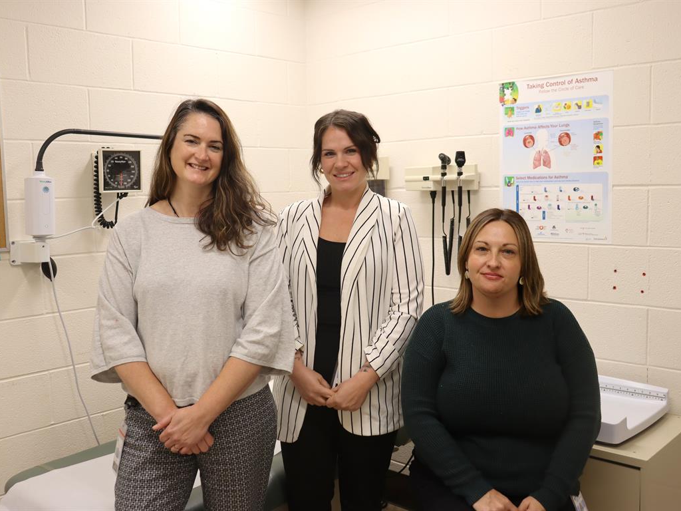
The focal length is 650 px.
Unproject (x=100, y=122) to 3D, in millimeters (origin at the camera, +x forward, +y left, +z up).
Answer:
(2646, 967, 535)

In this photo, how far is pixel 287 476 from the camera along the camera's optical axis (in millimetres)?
1937

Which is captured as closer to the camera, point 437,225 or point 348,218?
point 348,218

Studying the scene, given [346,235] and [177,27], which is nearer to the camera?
[346,235]

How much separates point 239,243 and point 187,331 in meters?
0.26

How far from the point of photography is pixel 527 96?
2673 millimetres

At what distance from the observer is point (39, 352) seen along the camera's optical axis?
250 cm

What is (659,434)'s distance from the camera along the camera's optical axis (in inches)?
84.6

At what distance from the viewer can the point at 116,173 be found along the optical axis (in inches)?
102

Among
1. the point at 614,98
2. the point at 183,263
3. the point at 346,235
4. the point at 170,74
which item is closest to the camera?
the point at 183,263

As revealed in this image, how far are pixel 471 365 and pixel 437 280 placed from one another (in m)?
1.29

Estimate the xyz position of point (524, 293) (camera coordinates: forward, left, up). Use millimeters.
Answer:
(1813, -512, -106)

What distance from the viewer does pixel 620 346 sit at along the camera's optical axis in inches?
98.6

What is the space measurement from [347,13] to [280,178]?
897mm

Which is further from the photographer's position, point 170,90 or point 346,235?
point 170,90

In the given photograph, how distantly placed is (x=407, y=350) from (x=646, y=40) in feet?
4.91

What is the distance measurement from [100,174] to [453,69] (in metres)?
1.57

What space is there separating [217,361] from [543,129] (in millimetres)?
1707

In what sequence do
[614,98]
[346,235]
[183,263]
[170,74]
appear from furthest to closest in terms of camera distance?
[170,74] > [614,98] > [346,235] > [183,263]

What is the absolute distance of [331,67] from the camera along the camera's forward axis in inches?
133

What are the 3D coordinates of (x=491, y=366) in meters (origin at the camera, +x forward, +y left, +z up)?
(1.76, -0.41, -0.30)

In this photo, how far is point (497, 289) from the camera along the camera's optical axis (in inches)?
69.5

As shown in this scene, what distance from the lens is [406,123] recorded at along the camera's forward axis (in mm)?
3106
